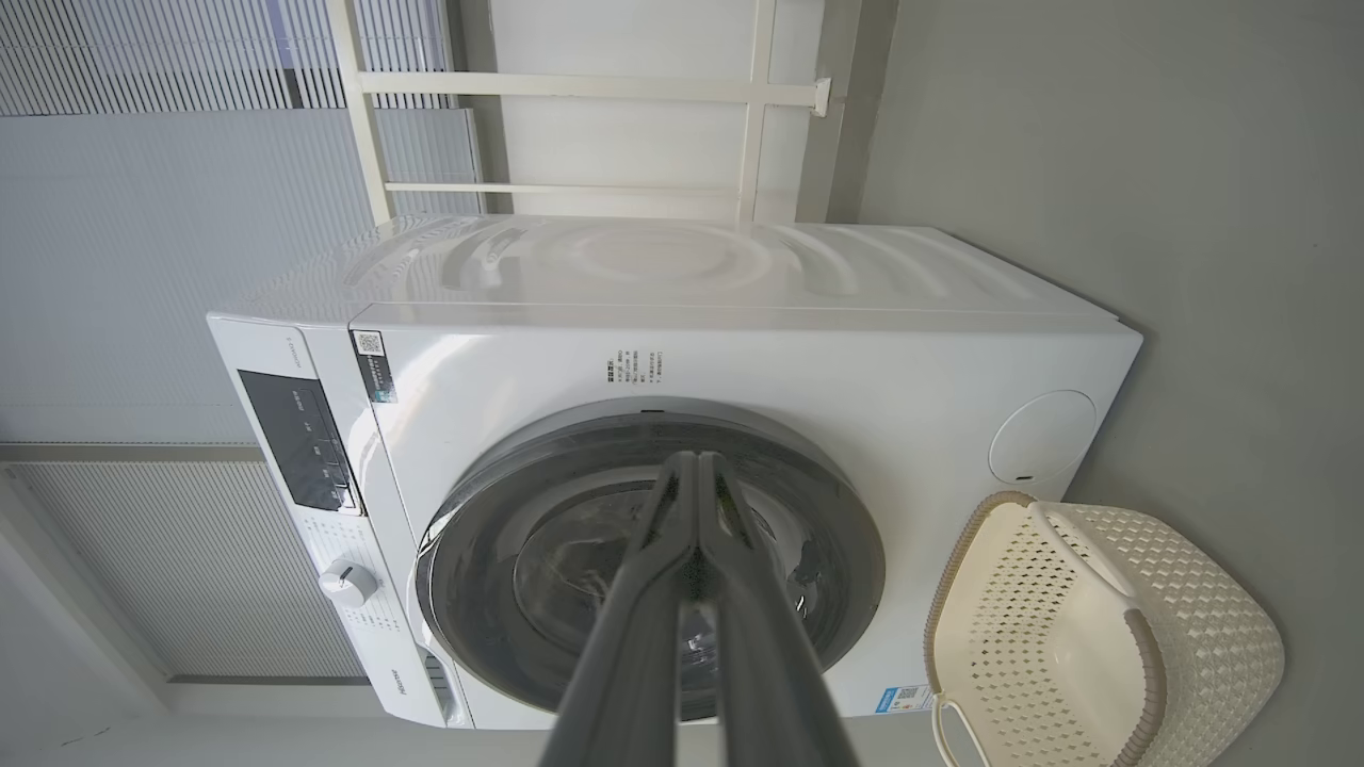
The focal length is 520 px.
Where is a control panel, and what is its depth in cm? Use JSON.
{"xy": [303, 437], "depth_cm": 42.9}
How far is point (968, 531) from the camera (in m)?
0.486
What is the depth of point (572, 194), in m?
0.936
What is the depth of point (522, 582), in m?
0.515
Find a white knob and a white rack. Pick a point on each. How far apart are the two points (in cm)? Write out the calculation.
White knob: pixel (350, 584), depth ≈ 49.0 cm
White rack: pixel (598, 86), depth ≈ 78.2 cm
Difference in the image plane ≈ 66.4 cm
Depth difference = 78.2 − 49.0 = 29.2 cm
Distance = √(difference in the image plane² + depth difference²) = √(66.4² + 29.2²) = 72.5 cm
